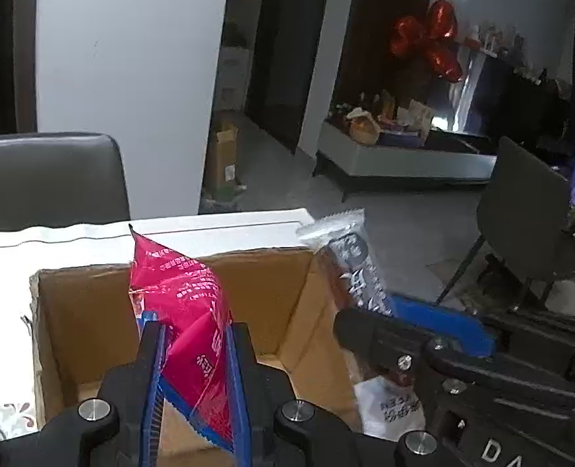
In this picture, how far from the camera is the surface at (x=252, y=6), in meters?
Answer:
Somewhere near 3.132 meters.
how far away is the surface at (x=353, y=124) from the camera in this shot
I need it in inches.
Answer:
Depth: 88.8 inches.
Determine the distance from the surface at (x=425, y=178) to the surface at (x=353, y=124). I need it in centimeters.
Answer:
They're about 78.3 centimeters apart.
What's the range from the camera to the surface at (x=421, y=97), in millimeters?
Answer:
The camera is 2607 millimeters from the surface at (x=421, y=97).
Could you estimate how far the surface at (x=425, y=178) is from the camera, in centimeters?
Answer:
I'd estimate 271.3 centimeters.
